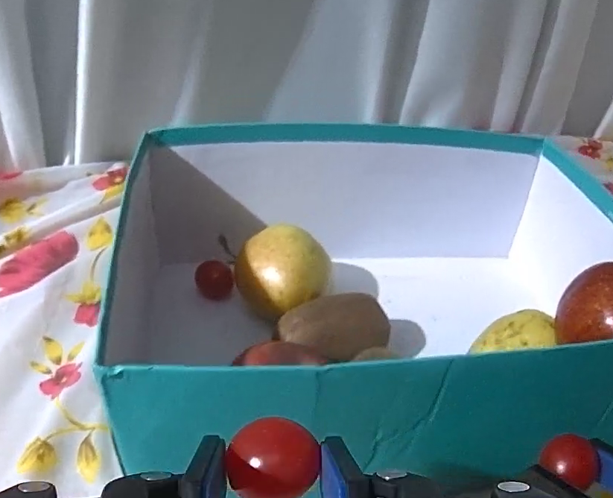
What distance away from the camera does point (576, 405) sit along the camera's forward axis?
0.23 m

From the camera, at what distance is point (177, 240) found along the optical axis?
38.8cm

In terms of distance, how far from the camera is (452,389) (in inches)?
7.94

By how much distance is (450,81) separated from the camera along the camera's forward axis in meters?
0.59

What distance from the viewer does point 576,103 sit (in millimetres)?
673

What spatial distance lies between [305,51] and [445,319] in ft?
1.00

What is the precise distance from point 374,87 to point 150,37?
0.24m

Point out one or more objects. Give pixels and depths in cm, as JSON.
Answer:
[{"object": "yellow fruit", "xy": [514, 334], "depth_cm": 28.7}, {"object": "small cherry", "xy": [214, 278], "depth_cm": 36.2}, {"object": "kiwi", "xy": [335, 325], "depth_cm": 30.2}, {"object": "yellow apple", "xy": [283, 269], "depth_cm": 32.6}, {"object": "red cherry tomato", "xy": [272, 463], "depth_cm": 12.4}, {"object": "red apple", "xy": [608, 304], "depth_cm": 24.0}]

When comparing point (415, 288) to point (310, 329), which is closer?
point (310, 329)

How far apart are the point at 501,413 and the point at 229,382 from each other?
117mm

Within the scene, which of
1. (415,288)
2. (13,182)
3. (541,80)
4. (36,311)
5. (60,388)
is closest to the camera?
(60,388)

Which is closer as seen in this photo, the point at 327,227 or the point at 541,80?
the point at 327,227

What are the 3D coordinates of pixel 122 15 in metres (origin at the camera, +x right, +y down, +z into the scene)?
(-0.149, -0.200, 0.423)

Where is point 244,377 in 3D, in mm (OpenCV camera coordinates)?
(-20, 43, 182)

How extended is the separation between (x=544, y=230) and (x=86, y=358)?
33.0 centimetres

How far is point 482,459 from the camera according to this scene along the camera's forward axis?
9.42 inches

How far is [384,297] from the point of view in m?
0.39

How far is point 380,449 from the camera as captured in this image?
21.9 centimetres
